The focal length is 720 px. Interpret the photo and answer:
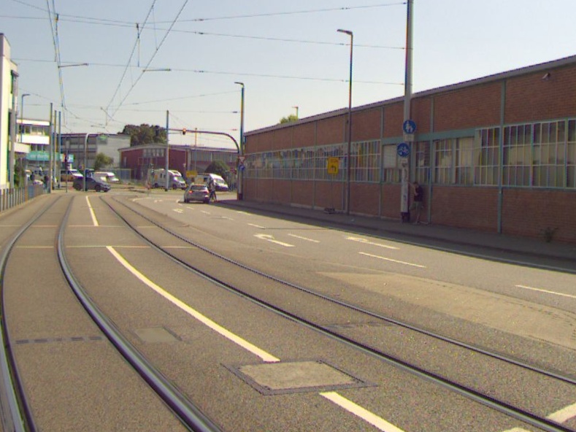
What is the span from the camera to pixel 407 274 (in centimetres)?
1251

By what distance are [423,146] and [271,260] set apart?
18.8 meters

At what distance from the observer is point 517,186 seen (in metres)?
23.9

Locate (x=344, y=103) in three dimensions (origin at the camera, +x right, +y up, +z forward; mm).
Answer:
(2934, 5736, 38174)

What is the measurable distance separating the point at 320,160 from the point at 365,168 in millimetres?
7062

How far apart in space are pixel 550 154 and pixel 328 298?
1525 centimetres

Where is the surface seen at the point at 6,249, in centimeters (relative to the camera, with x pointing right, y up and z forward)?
(-549, -62, 1363)

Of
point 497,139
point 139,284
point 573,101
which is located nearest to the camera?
point 139,284

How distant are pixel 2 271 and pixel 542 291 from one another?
8.11m

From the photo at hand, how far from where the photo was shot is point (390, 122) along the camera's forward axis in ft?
109

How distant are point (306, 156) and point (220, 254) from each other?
103 ft

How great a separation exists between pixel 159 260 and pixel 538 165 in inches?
617

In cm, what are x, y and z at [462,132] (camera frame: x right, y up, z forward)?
(646, 304, 2745)

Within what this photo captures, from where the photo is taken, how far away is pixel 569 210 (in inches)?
847

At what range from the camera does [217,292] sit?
365 inches

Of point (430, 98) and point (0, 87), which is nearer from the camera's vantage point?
point (430, 98)

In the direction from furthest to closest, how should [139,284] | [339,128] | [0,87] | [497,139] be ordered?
[0,87] → [339,128] → [497,139] → [139,284]

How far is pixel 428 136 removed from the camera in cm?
2973

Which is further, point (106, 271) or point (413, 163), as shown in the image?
point (413, 163)

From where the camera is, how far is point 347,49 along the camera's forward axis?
122ft

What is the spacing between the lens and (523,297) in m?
10.2

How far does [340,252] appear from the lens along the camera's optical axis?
53.5ft

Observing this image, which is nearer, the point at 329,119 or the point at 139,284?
the point at 139,284
